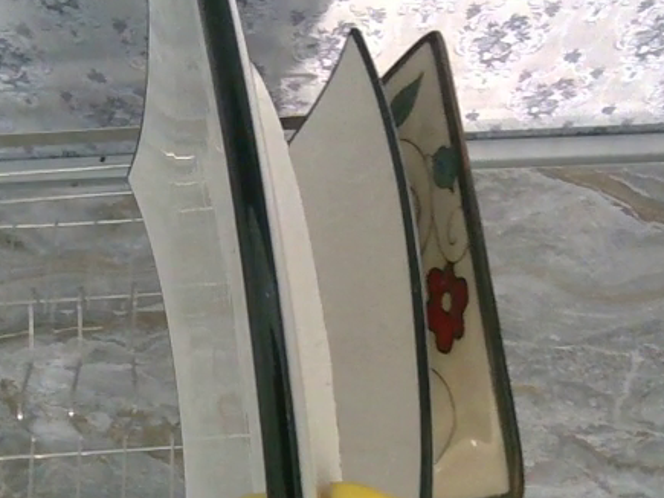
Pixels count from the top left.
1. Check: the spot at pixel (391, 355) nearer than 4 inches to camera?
No
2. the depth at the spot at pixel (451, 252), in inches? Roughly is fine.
10
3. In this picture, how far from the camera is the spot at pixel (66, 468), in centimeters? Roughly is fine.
39
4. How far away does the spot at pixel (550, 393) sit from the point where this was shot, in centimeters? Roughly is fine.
43
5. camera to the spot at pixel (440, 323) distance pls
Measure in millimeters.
257
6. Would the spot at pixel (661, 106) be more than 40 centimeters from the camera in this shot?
Yes
